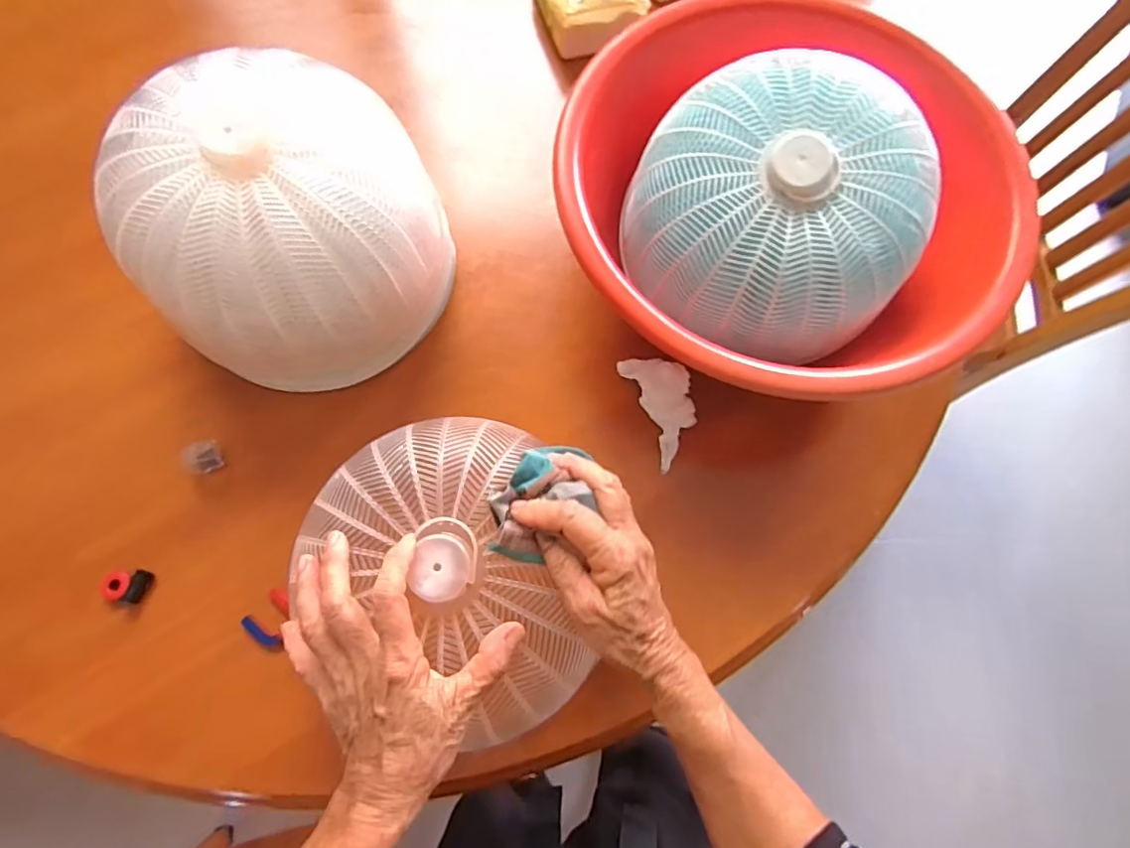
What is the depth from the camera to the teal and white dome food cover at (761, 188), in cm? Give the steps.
Edges: (621, 208), (939, 206)
True size across the line of sight ~ 24.5 cm
Size in the image = sqrt((939 - 621)**2 + (208 - 206)**2) = 318 px
Focal length ~ 570 px
Depth = focal length * true size / size in the image = 570 * 24.5 / 318 = 43.9 cm
